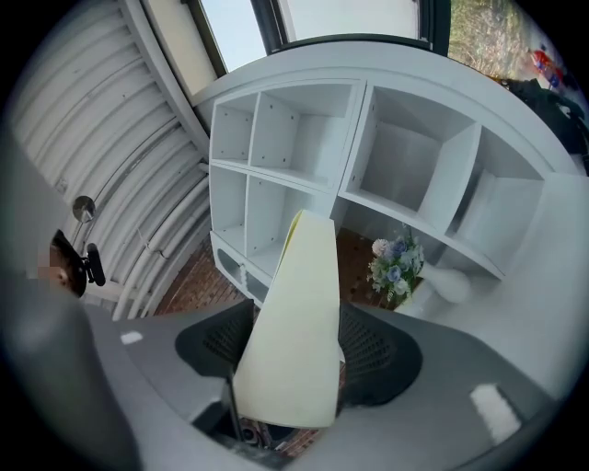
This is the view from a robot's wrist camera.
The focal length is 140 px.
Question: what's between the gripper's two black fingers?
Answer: A cream-coloured, flat-faced object is between the two black fingers.

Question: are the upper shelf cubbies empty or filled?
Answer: Empty

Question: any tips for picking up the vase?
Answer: Grip the white body gently, avoid crushing the flowers

Question: What is the distance between the camera and the flower vase at column 398, row 262?
Answer: 0.321m

Question: What depth does the camera see the spot at column 356, row 276 at?
Answer: 0.921m

